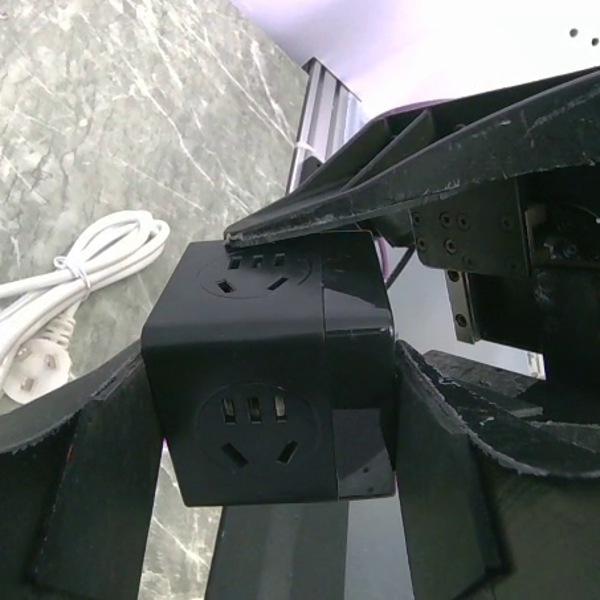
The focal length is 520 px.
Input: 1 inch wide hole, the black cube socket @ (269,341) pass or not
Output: No
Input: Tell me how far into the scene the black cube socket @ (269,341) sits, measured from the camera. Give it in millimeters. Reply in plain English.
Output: The distance between the lens and the black cube socket @ (269,341) is 116 millimeters.
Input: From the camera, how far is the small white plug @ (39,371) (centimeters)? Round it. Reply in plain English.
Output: In camera coordinates, the small white plug @ (39,371) has a depth of 27 centimeters.
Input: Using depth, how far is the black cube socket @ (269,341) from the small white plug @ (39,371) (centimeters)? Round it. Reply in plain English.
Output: The distance of the black cube socket @ (269,341) from the small white plug @ (39,371) is about 21 centimeters.
